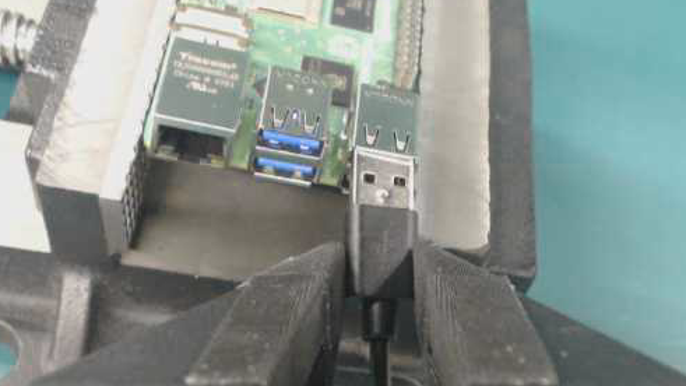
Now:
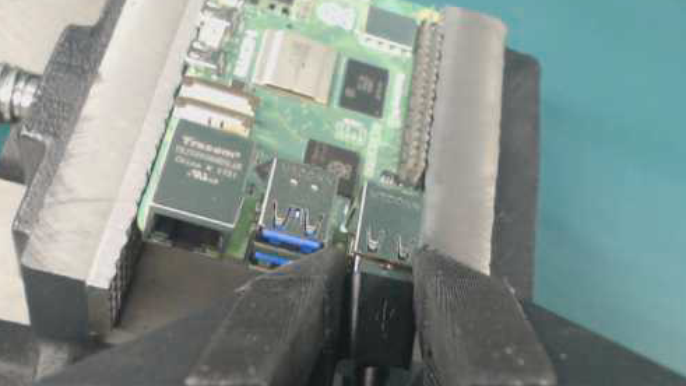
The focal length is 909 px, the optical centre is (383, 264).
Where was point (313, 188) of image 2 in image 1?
[309, 91]
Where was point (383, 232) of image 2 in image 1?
[380, 128]
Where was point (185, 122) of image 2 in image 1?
[181, 40]
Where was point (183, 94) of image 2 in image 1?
[178, 20]
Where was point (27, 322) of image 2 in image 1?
[47, 248]
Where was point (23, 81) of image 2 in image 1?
[24, 26]
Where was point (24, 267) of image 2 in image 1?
[39, 186]
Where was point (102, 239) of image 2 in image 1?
[111, 155]
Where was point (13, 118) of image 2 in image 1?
[18, 61]
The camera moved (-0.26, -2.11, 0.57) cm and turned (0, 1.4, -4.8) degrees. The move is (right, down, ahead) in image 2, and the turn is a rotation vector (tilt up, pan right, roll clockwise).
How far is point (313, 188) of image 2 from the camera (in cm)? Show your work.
Match in image 1: (309, 91)
Lens distortion: small
With the camera's turn undone = (309, 91) rotated by (0, -1.4, 4.8) degrees = (301, 84)
Shift in y = 84 - 188 = -104 px
Pixels from centre = 84 - 264 = -180 px
Depth = (focal length * move down - pixels from centre * move ahead) / shift = (909 * (-2.11) - (-180) * 0.57) / (-104) = (-1917.99 - (-102.6)) / (-104) = -1815.39 / (-104) = 17.5 cm
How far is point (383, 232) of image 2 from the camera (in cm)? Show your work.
Match in image 1: (380, 128)
Lens distortion: small
With the camera's turn undone = (380, 128) rotated by (0, -1.4, 4.8) degrees = (369, 127)
Shift in y = 127 - 232 = -105 px
Pixels from centre = 127 - 264 = -137 px
Depth = (focal length * move down - pixels from centre * move ahead) / shift = (909 * (-2.11) - (-137) * 0.57) / (-105) = (-1917.99 - (-78.09)) / (-105) = -1839.9 / (-105) = 17.5 cm
